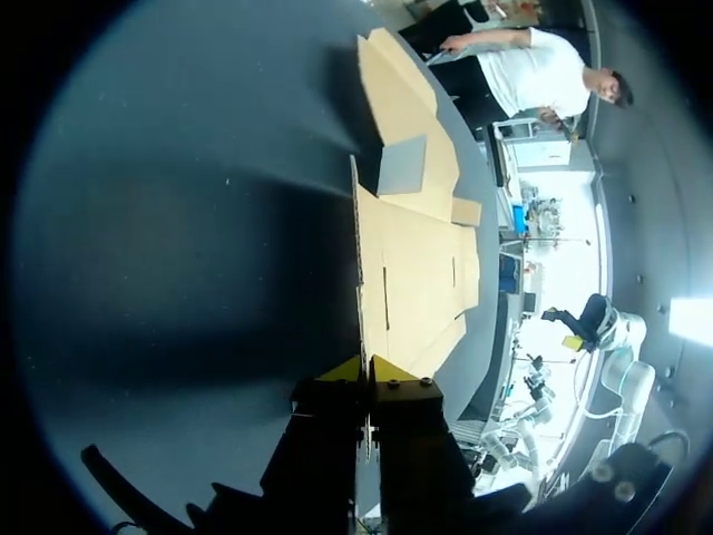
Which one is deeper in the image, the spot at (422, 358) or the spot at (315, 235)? The spot at (422, 358) is the more distant one.
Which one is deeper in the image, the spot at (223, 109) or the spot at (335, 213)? The spot at (335, 213) is the more distant one.
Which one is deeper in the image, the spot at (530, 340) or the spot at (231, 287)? The spot at (530, 340) is the more distant one.
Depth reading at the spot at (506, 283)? It's about 142.0 inches away.
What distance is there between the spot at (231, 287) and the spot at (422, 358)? Around 7.6 inches, point to point.
